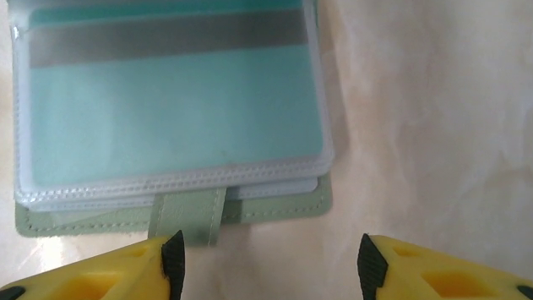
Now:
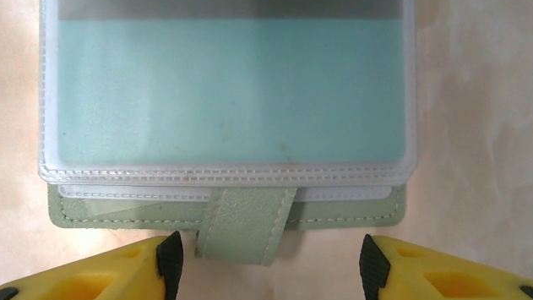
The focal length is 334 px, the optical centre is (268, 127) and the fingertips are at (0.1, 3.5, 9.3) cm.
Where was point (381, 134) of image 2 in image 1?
[298, 135]
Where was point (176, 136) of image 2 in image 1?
[134, 153]
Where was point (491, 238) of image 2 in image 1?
[405, 221]
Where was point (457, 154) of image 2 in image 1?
[367, 151]
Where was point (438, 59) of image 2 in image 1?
[342, 75]
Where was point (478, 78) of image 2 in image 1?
[376, 88]
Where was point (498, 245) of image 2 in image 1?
[412, 227]
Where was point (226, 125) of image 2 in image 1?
[175, 140]
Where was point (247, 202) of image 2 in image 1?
[187, 203]
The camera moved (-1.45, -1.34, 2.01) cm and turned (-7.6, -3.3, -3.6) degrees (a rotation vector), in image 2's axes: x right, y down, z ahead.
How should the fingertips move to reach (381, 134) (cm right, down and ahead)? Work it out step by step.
Match in image 1: (298, 135)
Lens distortion: small
Corrected for the turn = (298, 135) rotated by (7.6, 3.3, 3.6) degrees = (319, 93)
Parallax in x = 319 - 381 = -62 px
Pixels from centre = 319 - 268 = 51 px
Depth = (focal length * move right - pixels from centre * move ahead) / parallax = (334 * (-1.45) - 51 * 2.01) / (-62) = (-484.3 - 102.51) / (-62) = -586.81 / (-62) = 9.5 cm
Right of the camera = (x - centre x) * depth / focal length = (381 - 268) * 9.5 / 334 = 3.2 cm
Down from the camera = (y - centre y) * depth / focal length = (134 - 127) * 9.5 / 334 = 0.2 cm
From the fingertips = (right, down, depth) - fingertips = (3.2, 0.2, 9.5) - (0.1, 3.5, 9.3) = (3.1, -3.3, 0.2) cm
If I closed now, would that point be between the fingertips? no
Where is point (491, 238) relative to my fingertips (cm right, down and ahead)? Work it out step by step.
Match in image 1: (405, 221)
Lens distortion: small
Corrected for the turn = (405, 221) rotated by (7.6, 3.3, 3.6) degrees = (419, 185)
Parallax in x = 419 - 491 = -72 px
Pixels from centre = 419 - 268 = 151 px
Depth = (focal length * move right - pixels from centre * move ahead) / parallax = (334 * (-1.45) - 151 * 2.01) / (-72) = (-484.3 - 303.51) / (-72) = -787.81 / (-72) = 10.9 cm
Right of the camera = (x - centre x) * depth / focal length = (491 - 268) * 10.9 / 334 = 7.3 cm
Down from the camera = (y - centre y) * depth / focal length = (238 - 127) * 10.9 / 334 = 3.6 cm
From the fingertips = (right, down, depth) - fingertips = (7.3, 3.6, 10.9) - (0.1, 3.5, 9.3) = (7.2, 0.1, 1.6) cm
If I closed now, would that point be between the fingertips? no
